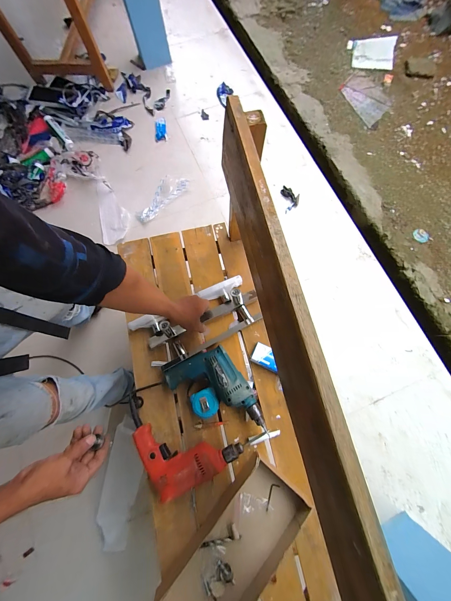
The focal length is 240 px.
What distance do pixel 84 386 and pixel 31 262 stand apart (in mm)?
557

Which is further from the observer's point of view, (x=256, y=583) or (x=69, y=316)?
(x=69, y=316)

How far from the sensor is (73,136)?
53.94 inches

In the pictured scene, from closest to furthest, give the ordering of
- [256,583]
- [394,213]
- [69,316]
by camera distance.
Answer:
1. [256,583]
2. [69,316]
3. [394,213]

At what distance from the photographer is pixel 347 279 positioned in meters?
1.158

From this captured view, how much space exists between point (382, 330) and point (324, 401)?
1.000m

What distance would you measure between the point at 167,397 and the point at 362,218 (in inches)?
56.26

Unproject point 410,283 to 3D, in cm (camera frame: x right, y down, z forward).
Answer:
(98.5, -9.1, 128.8)

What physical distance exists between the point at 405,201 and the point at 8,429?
1951mm

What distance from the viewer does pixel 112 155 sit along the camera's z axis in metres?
1.366

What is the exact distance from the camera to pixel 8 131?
4.306 ft

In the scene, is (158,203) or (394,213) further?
(394,213)

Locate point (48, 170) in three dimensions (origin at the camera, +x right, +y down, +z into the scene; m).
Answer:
(-0.922, -0.679, 1.257)

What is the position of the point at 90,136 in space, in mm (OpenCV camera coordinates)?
(-759, -925, 1364)

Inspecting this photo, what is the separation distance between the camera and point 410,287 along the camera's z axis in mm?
1283

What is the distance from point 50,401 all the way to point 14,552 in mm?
878

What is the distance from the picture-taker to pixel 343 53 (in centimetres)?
167.0

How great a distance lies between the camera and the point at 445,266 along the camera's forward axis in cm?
130.7

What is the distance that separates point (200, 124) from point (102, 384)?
4.764 feet

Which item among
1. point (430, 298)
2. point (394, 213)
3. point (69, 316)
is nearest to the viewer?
point (69, 316)

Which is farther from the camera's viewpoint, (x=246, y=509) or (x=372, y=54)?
(x=372, y=54)

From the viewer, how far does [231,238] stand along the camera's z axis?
2.465 feet

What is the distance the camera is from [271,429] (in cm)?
61.3
